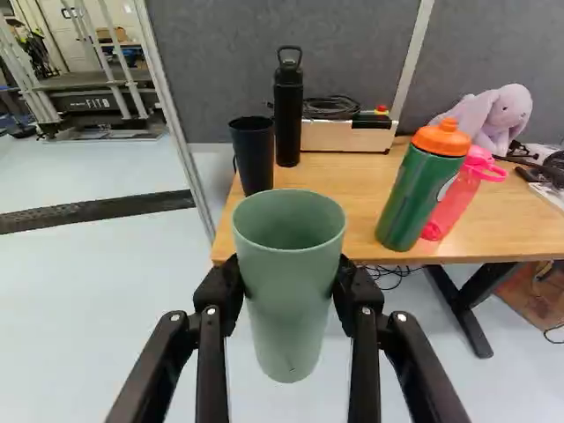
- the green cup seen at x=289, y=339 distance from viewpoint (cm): 16
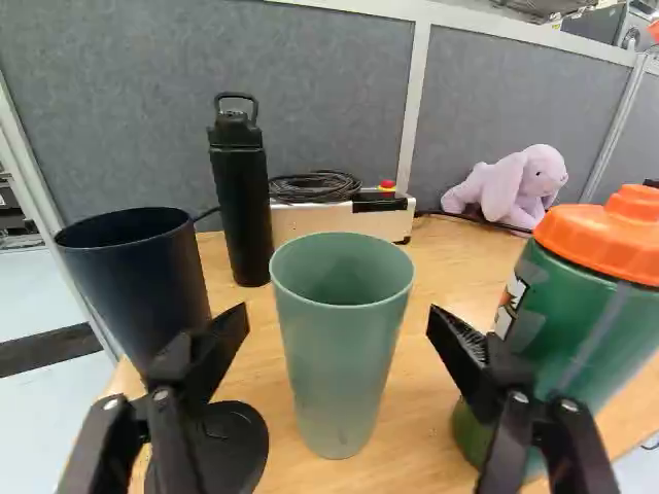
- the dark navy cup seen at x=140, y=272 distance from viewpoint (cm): 17
